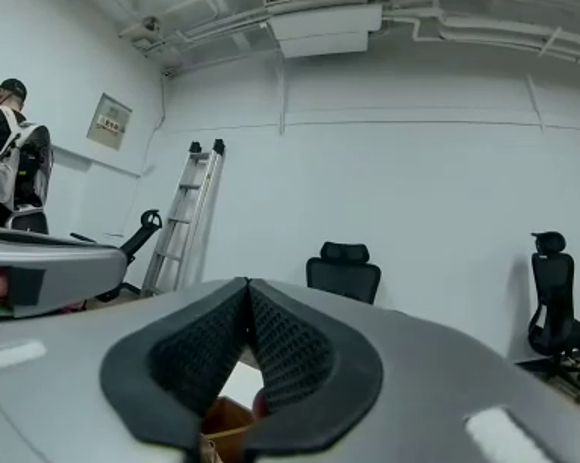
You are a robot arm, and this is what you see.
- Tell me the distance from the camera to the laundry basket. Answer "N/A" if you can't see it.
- N/A
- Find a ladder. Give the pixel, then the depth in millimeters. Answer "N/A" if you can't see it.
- [185, 214], 752 millimeters
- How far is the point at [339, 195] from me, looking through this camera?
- roughly 667 millimeters
